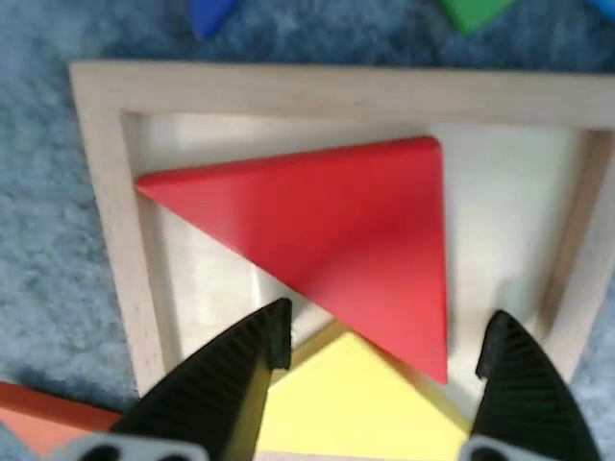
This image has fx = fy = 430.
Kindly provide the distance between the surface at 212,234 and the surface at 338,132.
38 mm
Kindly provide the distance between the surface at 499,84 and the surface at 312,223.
48 mm
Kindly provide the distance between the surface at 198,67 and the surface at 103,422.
117 mm
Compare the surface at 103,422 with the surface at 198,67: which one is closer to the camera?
the surface at 198,67
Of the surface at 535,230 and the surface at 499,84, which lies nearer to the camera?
the surface at 499,84
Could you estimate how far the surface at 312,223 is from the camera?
101 mm
